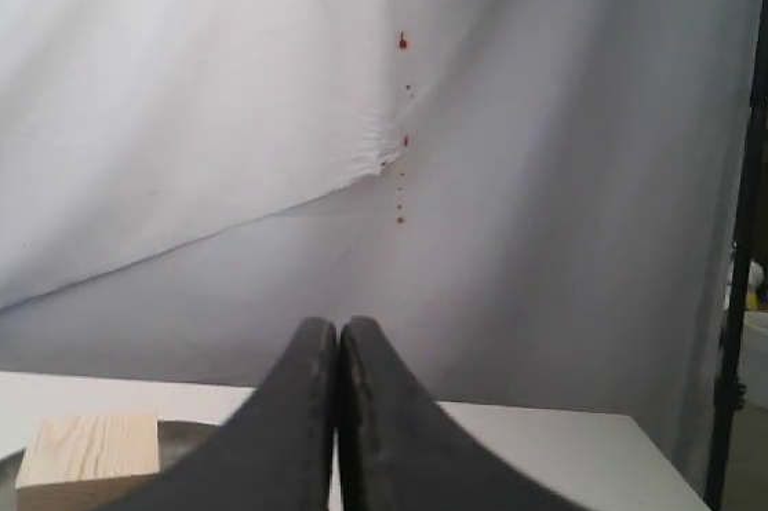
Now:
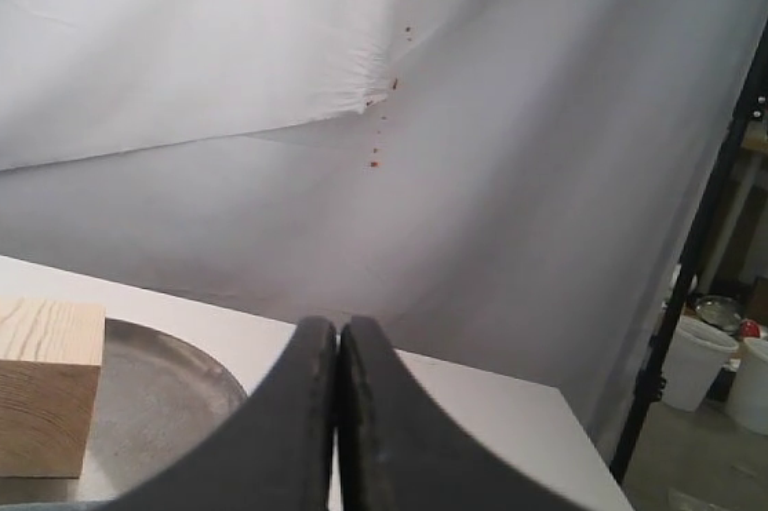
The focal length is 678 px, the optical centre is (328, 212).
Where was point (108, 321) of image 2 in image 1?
[162, 425]
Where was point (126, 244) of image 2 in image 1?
[175, 342]
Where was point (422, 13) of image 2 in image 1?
[418, 69]
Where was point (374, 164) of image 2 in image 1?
[400, 220]
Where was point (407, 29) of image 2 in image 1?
[407, 87]
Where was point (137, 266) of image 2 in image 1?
[189, 362]
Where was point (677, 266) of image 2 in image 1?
[731, 262]
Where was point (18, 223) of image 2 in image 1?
[71, 340]
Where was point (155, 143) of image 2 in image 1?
[187, 240]
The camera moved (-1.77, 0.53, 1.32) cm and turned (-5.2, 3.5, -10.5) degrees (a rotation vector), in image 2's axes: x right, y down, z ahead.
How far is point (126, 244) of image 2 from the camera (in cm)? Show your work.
Match in image 1: (175, 342)
Lens distortion: small
Corrected for the turn = (175, 342) rotated by (5.2, -3.5, 10.5) degrees = (117, 247)
Parallax in x = 117 - 126 = -9 px, too small to triangulate
Depth ≈ 98.3 cm
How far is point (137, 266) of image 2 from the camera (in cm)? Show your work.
Match in image 1: (189, 362)
Lens distortion: small
Corrected for the turn = (189, 362) rotated by (5.2, -3.5, 10.5) degrees = (128, 269)
Parallax in x = 128 - 137 = -9 px, too small to triangulate
Depth ≈ 99.3 cm
